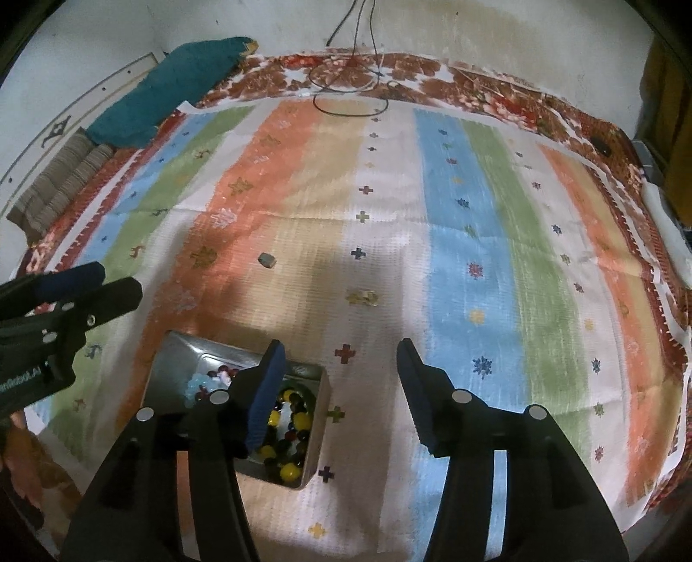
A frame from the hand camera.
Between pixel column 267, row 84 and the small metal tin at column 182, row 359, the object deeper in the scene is pixel column 267, row 84.
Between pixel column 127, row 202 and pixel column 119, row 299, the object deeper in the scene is pixel column 127, row 202.
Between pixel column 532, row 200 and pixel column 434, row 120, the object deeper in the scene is pixel column 434, row 120.
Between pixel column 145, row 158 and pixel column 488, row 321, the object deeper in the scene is pixel column 145, row 158.
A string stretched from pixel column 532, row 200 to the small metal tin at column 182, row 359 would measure 54.4 cm.
